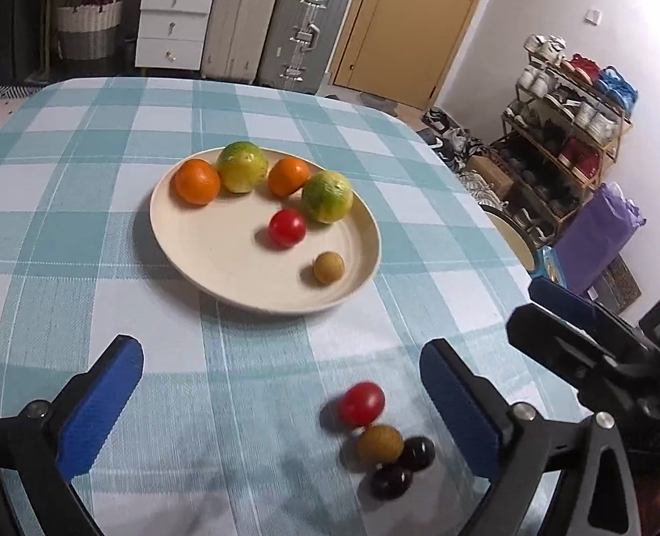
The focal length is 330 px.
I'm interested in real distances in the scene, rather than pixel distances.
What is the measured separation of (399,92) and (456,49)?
2.289ft

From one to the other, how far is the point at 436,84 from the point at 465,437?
3184 mm

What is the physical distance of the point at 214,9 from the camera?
1.407m

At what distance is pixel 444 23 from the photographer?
211.9 centimetres

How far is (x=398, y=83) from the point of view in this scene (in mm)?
2555

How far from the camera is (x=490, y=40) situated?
2.055 m

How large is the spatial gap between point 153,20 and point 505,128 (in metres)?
2.354

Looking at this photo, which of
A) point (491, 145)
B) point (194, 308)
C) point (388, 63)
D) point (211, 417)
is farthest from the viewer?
point (388, 63)

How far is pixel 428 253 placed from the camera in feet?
1.300

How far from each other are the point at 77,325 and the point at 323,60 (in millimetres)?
2151

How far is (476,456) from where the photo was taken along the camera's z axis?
0.074 meters

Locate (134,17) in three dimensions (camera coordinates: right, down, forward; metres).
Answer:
(-1.192, -1.605, 1.394)

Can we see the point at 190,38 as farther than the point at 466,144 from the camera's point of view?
No

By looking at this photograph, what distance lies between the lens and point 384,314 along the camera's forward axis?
0.307m

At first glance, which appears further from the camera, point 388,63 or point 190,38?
point 388,63

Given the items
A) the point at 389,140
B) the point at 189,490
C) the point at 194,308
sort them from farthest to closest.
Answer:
the point at 389,140, the point at 194,308, the point at 189,490

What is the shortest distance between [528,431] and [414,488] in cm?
18.8

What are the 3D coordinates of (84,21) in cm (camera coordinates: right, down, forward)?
(-140.0, -145.8, 114.1)

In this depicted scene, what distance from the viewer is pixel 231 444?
0.187 m

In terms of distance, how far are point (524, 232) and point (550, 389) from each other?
0.832 metres

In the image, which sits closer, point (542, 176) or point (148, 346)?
point (148, 346)

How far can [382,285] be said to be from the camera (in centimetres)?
33.1

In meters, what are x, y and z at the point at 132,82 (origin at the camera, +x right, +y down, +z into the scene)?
(-0.344, -0.332, 0.449)
